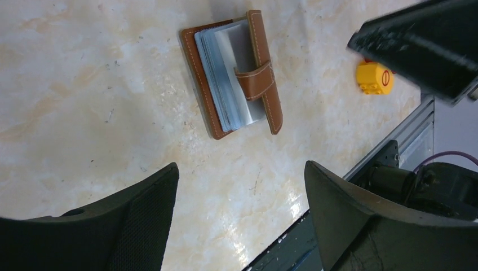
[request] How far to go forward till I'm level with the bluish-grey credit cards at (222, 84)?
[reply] 3.9 inches.
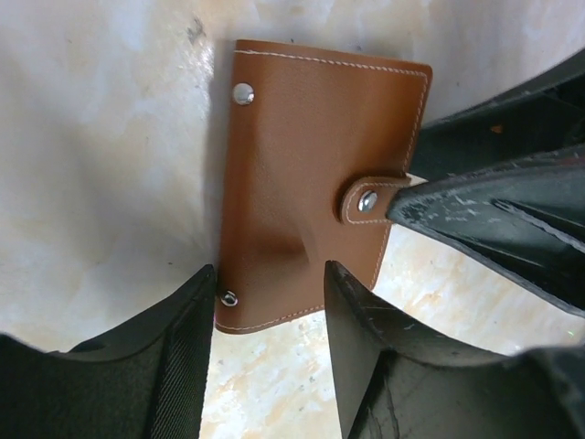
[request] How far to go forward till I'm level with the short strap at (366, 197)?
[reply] 1.0 inches.
